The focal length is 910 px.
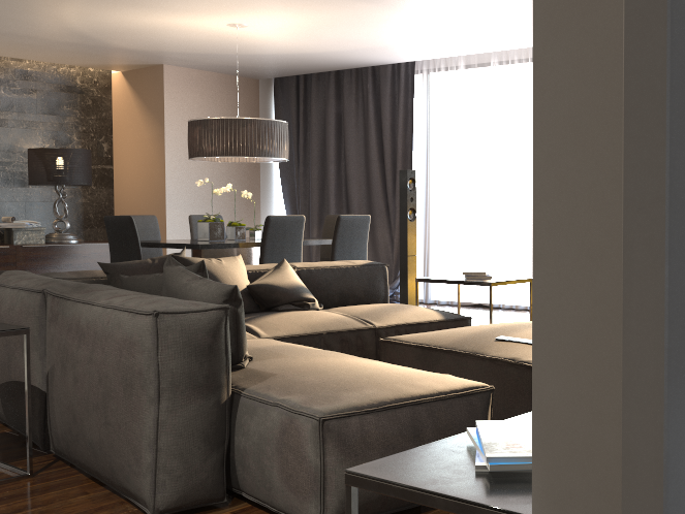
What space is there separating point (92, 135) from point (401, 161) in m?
3.33

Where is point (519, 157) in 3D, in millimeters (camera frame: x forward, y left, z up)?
(8908, -1756, 992)

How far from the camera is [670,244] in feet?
1.70

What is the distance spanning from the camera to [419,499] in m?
1.39

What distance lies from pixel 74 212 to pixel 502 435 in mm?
8944

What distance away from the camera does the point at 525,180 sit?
29.1 ft

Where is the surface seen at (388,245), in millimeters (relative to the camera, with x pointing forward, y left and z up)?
(9806, -506, 128)

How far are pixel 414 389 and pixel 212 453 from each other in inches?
27.2

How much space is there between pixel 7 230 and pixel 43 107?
4.52ft

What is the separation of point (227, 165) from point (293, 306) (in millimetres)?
5445

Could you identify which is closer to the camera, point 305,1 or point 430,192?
point 305,1

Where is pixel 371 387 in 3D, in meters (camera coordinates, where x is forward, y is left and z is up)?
(2.99, -0.10, -0.43)

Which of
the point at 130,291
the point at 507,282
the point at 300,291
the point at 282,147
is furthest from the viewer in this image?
the point at 282,147

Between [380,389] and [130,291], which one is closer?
[380,389]

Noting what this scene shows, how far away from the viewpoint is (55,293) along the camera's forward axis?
3.69 meters

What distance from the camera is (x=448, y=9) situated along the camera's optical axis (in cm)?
676

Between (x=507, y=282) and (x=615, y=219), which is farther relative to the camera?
(x=507, y=282)

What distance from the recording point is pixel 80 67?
390 inches

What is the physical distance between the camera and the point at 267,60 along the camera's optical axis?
9169 millimetres

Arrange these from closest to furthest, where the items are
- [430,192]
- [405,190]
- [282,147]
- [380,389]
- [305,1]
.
1. [380,389]
2. [405,190]
3. [305,1]
4. [282,147]
5. [430,192]

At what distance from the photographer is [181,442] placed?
2.96 m

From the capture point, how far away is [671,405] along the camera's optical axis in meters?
0.53

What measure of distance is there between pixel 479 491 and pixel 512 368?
7.58ft
